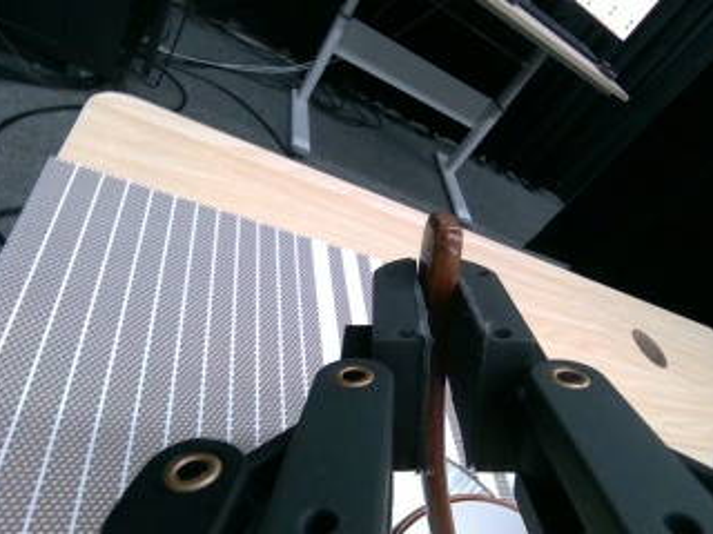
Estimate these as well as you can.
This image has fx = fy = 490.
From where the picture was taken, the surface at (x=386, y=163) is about 204.0 cm away.
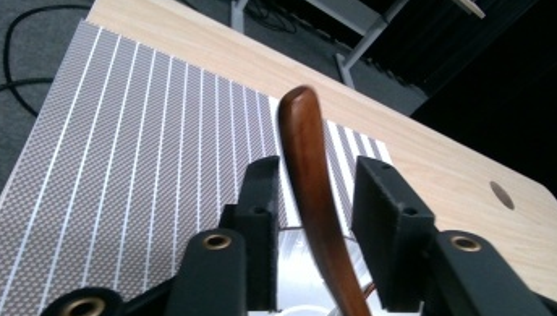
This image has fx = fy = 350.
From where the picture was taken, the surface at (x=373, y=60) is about 264.1 cm away.
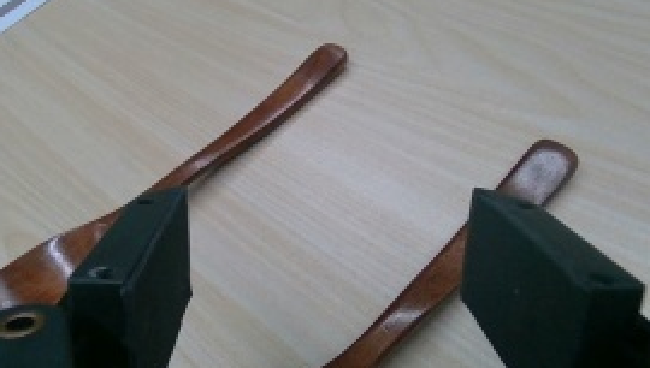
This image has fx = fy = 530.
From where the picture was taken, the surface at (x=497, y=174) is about 18.7 cm away.
